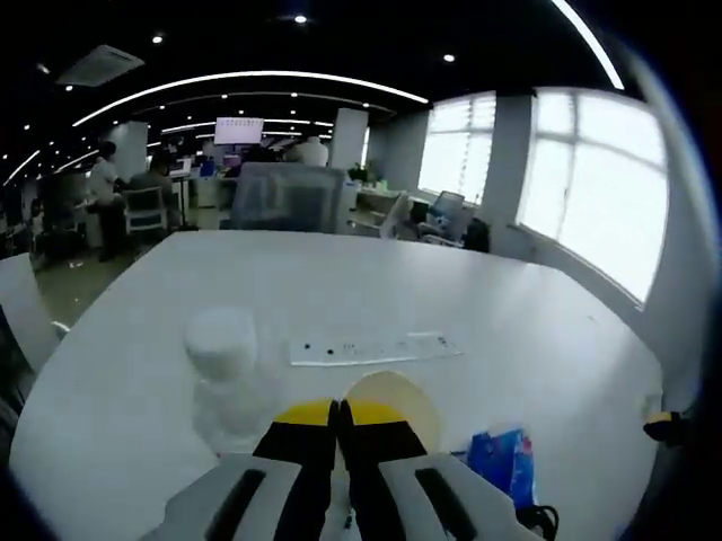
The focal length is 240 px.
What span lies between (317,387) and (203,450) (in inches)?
6.25

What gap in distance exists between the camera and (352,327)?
372 millimetres

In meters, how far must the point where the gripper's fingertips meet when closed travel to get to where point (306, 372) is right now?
0.181

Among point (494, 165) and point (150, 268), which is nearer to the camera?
point (150, 268)

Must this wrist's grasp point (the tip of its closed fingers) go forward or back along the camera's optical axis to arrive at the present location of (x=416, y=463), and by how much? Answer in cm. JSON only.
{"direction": "back", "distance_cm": 7.1}

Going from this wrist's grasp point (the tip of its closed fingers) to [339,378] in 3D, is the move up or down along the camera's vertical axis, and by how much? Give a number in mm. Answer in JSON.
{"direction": "down", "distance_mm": 67}

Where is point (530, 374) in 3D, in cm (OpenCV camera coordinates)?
(29.9, 14.9, 29.3)

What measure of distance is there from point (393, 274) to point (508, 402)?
0.374 metres

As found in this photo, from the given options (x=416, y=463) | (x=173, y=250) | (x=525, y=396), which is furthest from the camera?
(x=173, y=250)

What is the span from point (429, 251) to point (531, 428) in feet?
1.924

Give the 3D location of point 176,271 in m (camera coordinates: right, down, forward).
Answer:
(-0.419, -0.033, 0.465)

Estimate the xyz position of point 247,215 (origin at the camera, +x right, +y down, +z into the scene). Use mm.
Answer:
(-436, -293, 920)

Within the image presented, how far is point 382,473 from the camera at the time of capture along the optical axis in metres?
0.050

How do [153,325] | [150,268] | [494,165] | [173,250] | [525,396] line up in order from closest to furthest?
[525,396]
[153,325]
[150,268]
[173,250]
[494,165]

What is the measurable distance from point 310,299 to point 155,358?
0.953 ft

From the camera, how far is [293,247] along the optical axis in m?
0.632

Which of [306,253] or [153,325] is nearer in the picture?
[153,325]

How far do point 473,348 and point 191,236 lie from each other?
85.3 cm

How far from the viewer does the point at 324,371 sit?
291 mm

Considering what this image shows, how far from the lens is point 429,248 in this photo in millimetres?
745

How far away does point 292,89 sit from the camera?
134.33 inches

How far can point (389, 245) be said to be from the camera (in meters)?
0.723

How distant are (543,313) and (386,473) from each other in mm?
633

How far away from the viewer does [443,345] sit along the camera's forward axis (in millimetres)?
351

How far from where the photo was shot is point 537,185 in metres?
1.699

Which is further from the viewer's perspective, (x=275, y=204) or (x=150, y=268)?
(x=275, y=204)

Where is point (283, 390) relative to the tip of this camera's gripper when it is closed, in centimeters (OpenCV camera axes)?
(-7.7, 7.5, 13.3)
